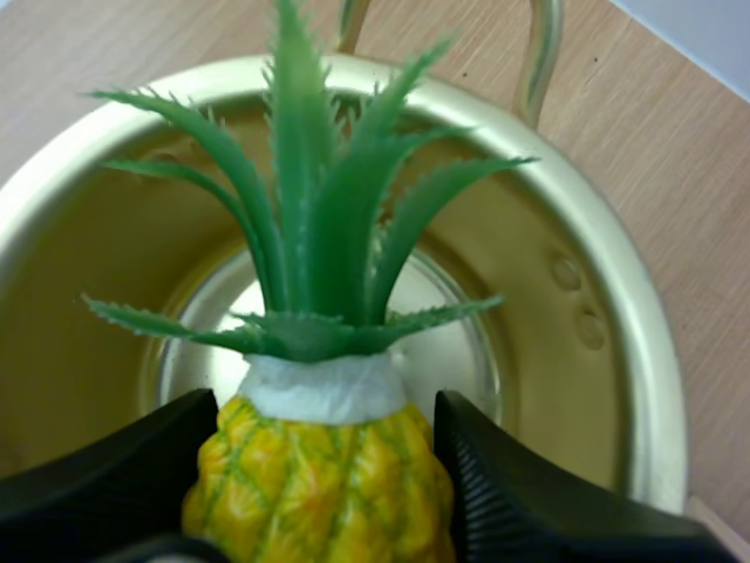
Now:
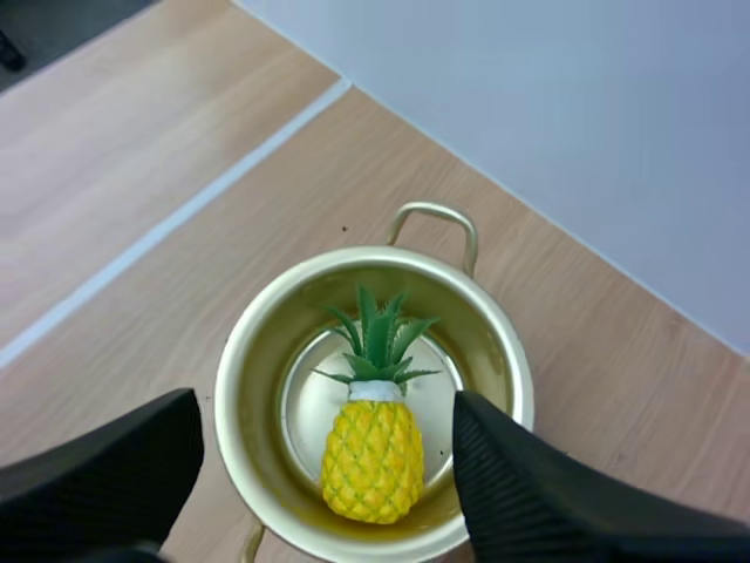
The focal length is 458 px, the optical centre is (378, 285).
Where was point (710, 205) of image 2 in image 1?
out of view
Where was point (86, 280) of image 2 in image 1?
out of view
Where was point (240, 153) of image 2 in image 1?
out of view
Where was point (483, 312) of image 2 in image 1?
[564, 209]
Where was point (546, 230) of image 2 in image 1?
[652, 53]
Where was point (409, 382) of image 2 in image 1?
[391, 342]
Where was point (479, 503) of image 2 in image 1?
on the gripper
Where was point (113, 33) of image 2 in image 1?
out of view
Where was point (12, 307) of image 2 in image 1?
out of view
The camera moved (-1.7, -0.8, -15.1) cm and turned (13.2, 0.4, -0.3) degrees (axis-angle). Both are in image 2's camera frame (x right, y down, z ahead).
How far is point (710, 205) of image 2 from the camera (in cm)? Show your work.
Same point in image 1: out of view, so can't triangulate
Depth by eye ≈ 25.9 cm
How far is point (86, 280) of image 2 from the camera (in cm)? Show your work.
Same point in image 1: out of view, so can't triangulate
Depth by eye ≈ 34.3 cm
